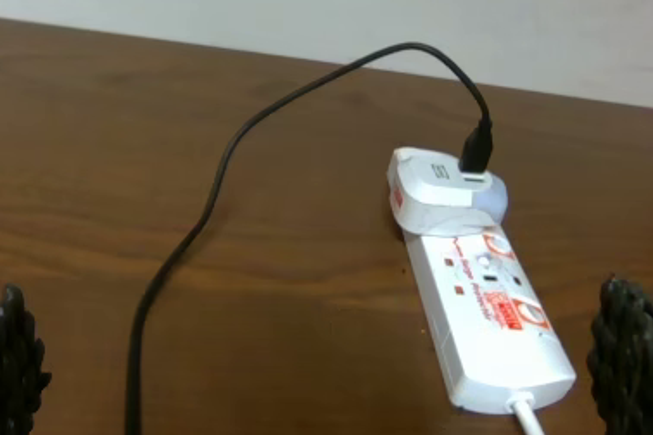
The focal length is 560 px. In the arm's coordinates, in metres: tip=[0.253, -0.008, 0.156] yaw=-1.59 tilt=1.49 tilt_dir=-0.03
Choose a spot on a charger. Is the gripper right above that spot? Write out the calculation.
Charger: pixel (434, 180)
Going straight down, the gripper lands: below the picture
Offset right in the picture ≈ 0.092 m
Offset up in the picture ≈ 0.224 m
Picture right, in the arm's axes = (cos(yaw), sin(yaw)) = (cos(-1.59), sin(-1.59)) = (-0.019, -1.000)
Picture up, in the arm's axes = (-sin(yaw), cos(yaw)) = (1.000, -0.019)
Move = offset right × picture right + offset up × picture up = 0.092 × (-0.019, -1.000) + 0.224 × (1.000, -0.019) = (0.222, -0.096) m
Goal = tip + move = (0.253, -0.008) + (0.222, -0.096) = (0.475, -0.104) m
Length of the move = √(0.222² + (-0.096)²) = 0.242 m
Lined up (within 0.02 m)? 0.242 ≥ 0.02, so no
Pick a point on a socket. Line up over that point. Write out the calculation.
Socket: pixel (484, 296)
Going straight down, the gripper lands: below the picture
Offset right in the picture ≈ 0.117 m
Offset up in the picture ≈ 0.164 m
Picture right, in the arm's axes = (cos(yaw), sin(yaw)) = (cos(-1.59), sin(-1.59)) = (-0.019, -1.000)
Picture up, in the arm's axes = (-sin(yaw), cos(yaw)) = (1.000, -0.019)
Move = offset right × picture right + offset up × picture up = 0.117 × (-0.019, -1.000) + 0.164 × (1.000, -0.019) = (0.162, -0.120) m
Goal = tip + move = (0.253, -0.008) + (0.162, -0.120) = (0.415, -0.128) m
Length of the move = √(0.162² + (-0.120)²) = 0.202 m
Lined up before moving (within 0.02 m)? 0.202 ≥ 0.02, so no
